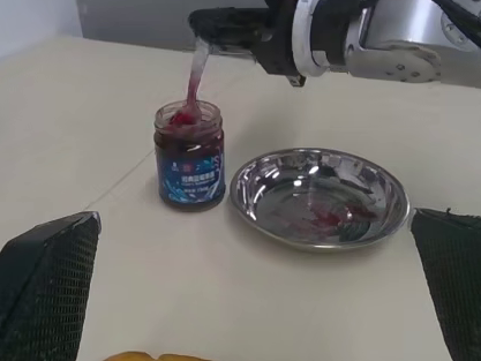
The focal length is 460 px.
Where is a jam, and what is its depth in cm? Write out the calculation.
Location: (189, 149)
Edges: (157, 157), (223, 154)
Size in pixels = √((223 − 157)² + (157 − 154)²) = 66 px
Real size ≈ 5.2 cm
Depth = focal length × real size / size in pixels = 460 × 5.2 / 66 = 36.2 cm
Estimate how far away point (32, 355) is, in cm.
6.7
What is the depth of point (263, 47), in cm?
33.3
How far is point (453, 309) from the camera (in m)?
0.085
